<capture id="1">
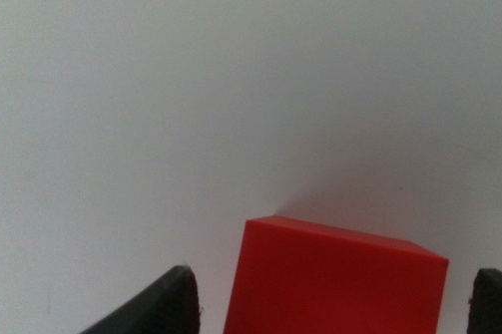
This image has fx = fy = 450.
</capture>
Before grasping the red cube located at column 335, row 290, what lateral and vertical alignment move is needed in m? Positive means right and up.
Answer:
[0.000, 0.010]
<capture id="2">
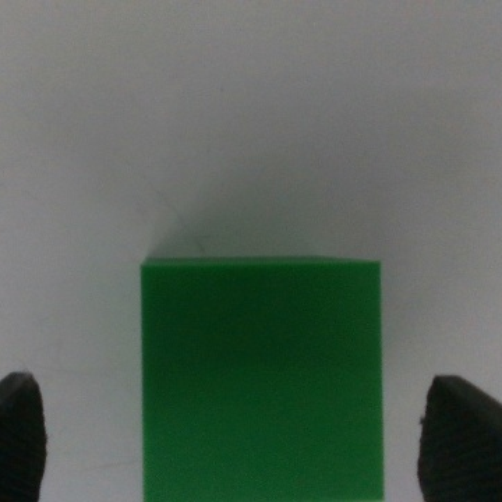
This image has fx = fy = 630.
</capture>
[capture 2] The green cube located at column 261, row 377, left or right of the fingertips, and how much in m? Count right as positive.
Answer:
0.007
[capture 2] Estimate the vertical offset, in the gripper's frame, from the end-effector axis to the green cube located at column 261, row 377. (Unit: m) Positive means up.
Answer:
0.005
